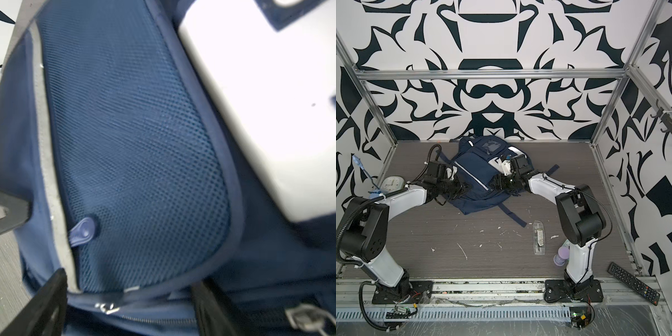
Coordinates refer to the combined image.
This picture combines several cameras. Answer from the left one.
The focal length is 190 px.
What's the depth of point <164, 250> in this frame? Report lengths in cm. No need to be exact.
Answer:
about 9 cm
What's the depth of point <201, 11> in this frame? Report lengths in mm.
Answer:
about 94 mm
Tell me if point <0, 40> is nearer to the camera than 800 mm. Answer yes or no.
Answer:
yes
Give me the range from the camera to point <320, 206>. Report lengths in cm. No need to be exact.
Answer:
about 8 cm
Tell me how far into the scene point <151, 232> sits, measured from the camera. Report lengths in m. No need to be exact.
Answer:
about 0.09 m
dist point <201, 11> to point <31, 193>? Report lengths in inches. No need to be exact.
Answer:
about 6 in
